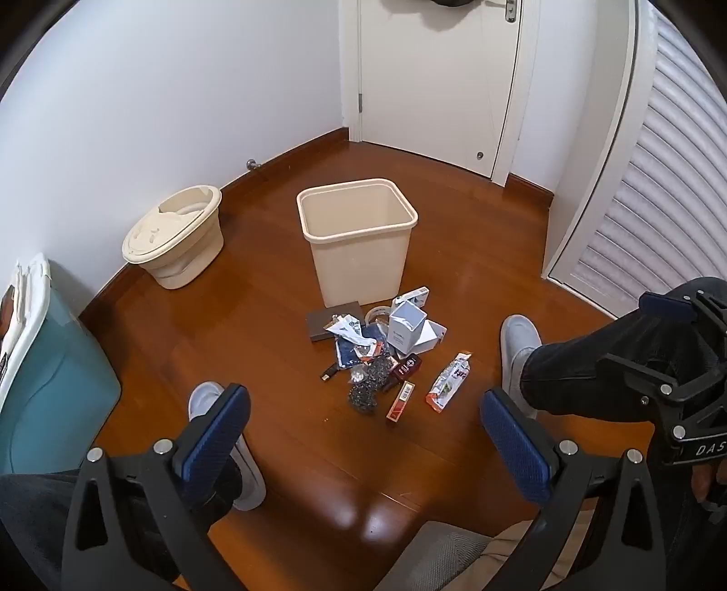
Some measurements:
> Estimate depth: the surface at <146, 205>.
approx. 72.0 centimeters
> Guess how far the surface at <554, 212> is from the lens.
approx. 88.4 centimeters
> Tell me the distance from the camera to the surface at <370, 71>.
approx. 104.2 centimeters
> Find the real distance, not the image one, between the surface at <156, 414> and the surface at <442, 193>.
approx. 125.0 centimeters
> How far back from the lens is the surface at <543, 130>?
approx. 83.2 centimeters
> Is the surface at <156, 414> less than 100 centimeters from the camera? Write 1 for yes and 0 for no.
1
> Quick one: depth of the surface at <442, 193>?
approx. 106.6 centimeters
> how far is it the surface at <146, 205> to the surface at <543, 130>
approx. 161.2 centimeters
